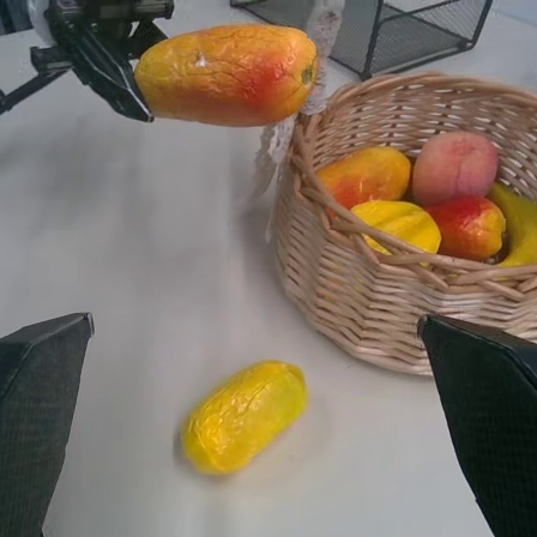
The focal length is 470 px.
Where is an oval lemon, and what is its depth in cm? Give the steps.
Location: (245, 414)
Edges: (189, 463), (297, 368)
Size in the image = sqrt((297 - 189)^2 + (463 - 368)^2) = 144 px
True size ≈ 7.5 cm
Depth = focal length * true size / size in the image = 470 * 7.5 / 144 = 24.5 cm
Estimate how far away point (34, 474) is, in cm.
7.0
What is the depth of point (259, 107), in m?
0.21
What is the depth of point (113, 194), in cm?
40.9
